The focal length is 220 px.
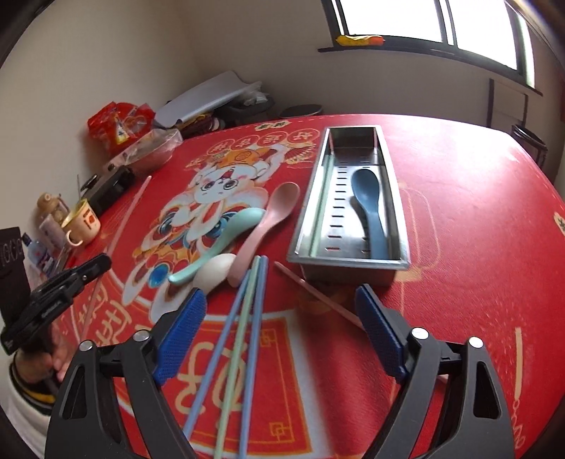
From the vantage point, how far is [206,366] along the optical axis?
6.38 inches

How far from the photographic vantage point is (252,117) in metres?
1.122

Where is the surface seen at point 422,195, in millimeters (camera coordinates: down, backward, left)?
(-51, -236, -186)

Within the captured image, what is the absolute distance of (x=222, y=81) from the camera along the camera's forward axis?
1019 millimetres

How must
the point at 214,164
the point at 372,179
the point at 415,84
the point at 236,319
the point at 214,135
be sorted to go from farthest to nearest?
the point at 415,84, the point at 214,135, the point at 214,164, the point at 372,179, the point at 236,319

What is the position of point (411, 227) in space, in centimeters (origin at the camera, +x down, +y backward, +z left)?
(-0.8, -20.9, -14.6)

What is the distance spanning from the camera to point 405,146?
0.326m

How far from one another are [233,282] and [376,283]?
0.135 meters

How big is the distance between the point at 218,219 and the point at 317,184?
0.147 m

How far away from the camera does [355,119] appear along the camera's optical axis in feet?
1.488

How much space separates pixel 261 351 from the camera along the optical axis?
0.164 meters

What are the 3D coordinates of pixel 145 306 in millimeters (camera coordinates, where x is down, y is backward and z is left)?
(89, -224, 165)

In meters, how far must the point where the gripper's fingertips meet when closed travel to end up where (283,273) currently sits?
0.085

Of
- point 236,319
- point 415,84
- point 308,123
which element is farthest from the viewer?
point 415,84

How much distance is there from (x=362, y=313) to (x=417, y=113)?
1.319m

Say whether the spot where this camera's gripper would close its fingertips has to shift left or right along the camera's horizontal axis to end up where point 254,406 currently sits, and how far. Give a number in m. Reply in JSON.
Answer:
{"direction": "left", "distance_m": 0.020}

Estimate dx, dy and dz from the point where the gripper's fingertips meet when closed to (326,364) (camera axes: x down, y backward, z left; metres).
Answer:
(0.063, -0.015, -0.036)

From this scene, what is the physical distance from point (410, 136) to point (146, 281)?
0.523 m

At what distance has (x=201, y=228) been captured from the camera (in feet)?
0.980

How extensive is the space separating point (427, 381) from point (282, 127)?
1.864 ft

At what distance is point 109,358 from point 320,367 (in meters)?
0.142

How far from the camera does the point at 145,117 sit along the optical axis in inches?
26.69

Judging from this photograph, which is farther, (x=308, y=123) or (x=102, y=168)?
(x=102, y=168)

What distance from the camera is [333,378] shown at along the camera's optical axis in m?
0.135

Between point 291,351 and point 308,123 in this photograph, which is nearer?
point 291,351

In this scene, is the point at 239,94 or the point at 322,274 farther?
the point at 239,94

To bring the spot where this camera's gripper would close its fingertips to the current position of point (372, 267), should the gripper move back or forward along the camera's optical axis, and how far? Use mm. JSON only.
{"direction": "forward", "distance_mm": 19}
